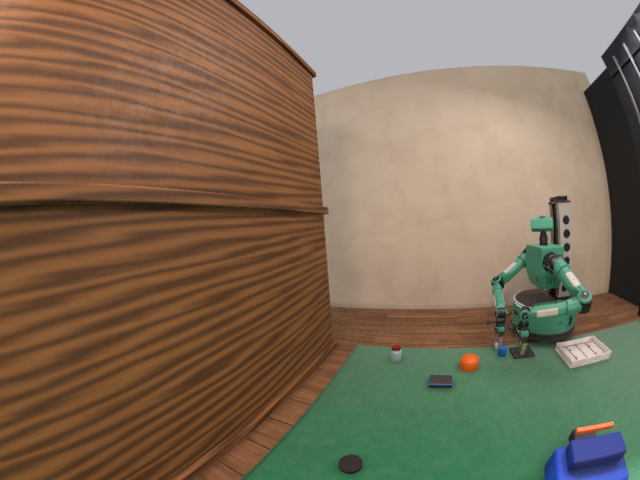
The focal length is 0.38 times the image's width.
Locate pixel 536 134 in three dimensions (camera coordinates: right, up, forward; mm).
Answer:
(2224, 1084, 1590)

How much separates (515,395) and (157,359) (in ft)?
5.025

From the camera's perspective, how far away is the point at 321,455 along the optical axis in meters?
0.679

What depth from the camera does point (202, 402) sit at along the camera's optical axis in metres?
0.670

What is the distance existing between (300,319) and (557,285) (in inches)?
70.77

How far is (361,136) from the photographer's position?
2453mm

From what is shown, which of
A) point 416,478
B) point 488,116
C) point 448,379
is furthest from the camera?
point 488,116

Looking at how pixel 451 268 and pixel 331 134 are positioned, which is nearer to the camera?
pixel 451 268

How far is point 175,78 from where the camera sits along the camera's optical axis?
0.628 meters

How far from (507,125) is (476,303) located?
1863mm

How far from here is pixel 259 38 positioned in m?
1.045

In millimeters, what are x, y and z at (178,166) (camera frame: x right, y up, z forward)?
(-476, 247, 688)

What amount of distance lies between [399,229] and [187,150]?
2080mm

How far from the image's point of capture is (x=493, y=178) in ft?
6.169

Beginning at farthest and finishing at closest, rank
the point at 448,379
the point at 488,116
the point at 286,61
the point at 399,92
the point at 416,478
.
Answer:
the point at 399,92 → the point at 488,116 → the point at 286,61 → the point at 448,379 → the point at 416,478

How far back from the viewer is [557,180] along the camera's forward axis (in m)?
1.535

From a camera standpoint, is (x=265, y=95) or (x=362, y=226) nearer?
(x=265, y=95)

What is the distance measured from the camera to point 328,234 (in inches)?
106.40

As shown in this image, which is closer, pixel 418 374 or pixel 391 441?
pixel 391 441

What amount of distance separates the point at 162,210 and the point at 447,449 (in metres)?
1.337

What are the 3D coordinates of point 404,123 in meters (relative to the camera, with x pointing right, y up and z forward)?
(0.892, 1.229, 2.233)

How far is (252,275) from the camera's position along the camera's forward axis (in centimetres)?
100.8

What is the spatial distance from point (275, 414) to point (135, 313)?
32.98 inches
